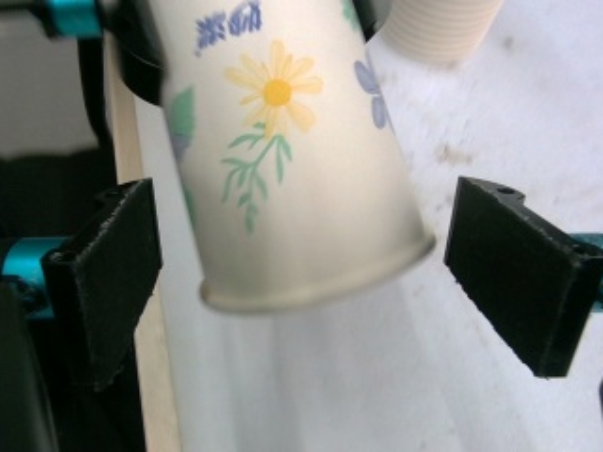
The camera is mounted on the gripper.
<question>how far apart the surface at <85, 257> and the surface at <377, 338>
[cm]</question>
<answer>14.9 cm.</answer>
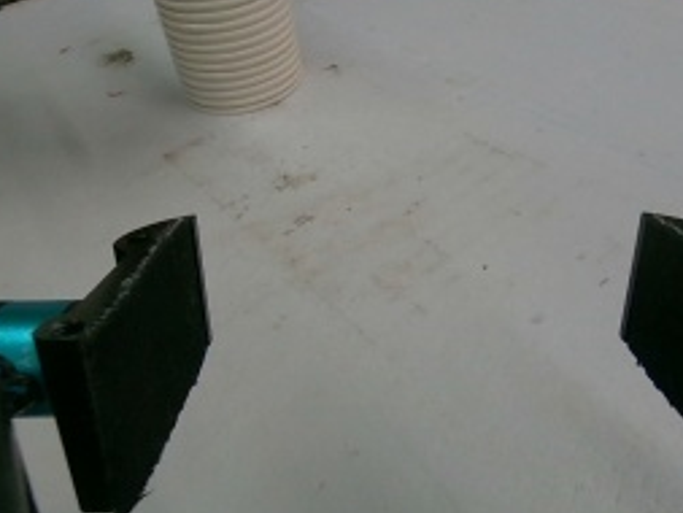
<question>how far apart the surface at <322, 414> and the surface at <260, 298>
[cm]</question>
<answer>6.0 cm.</answer>
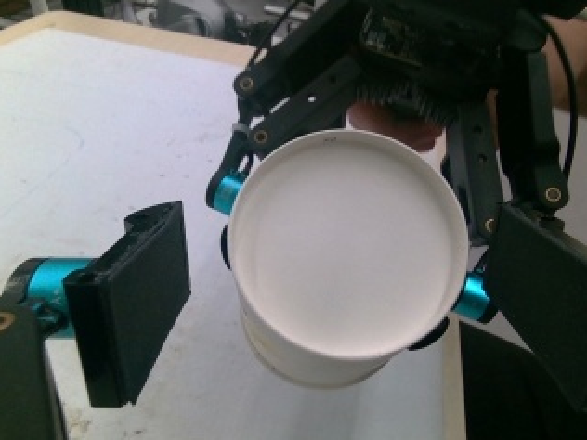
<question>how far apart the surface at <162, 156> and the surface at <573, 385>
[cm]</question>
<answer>32.8 cm.</answer>
